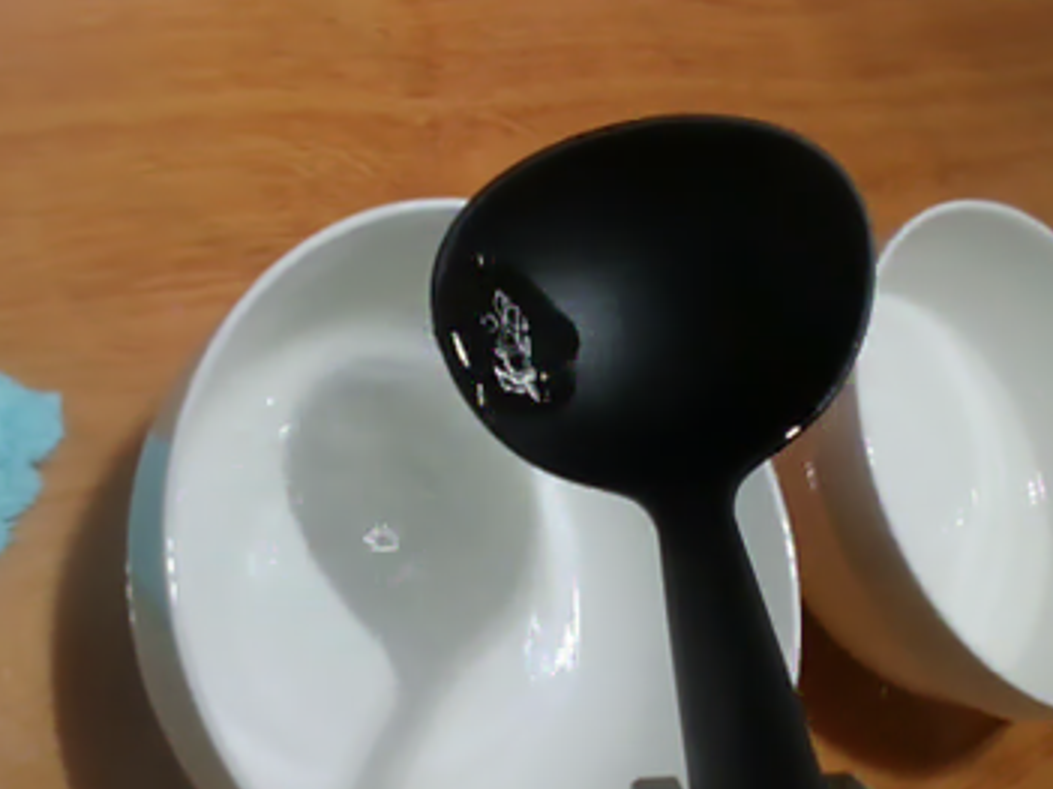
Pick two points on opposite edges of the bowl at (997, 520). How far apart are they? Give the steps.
Real span ≈ 18.2 cm
Edges: (996, 205), (996, 712)
Span in pixels = 712 - 205 = 507 px
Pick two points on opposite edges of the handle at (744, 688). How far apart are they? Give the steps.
Real span ≈ 1.4 cm
Edges: (678, 709), (787, 676)
Span in pixels = √((787 - 678)² + (709 - 676)²) = 114 px
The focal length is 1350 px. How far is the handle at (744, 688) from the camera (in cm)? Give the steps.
Depth = focal length · real span / span in pixels = 1350 · 1.4 / 114 = 16.6 cm
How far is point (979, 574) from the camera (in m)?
0.529
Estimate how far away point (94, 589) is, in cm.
34.9
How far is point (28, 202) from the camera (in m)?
0.365
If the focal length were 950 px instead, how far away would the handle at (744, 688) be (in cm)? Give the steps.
Depth = focal length · real span / span in pixels = 950 · 1.4 / 114 = 11.7 cm
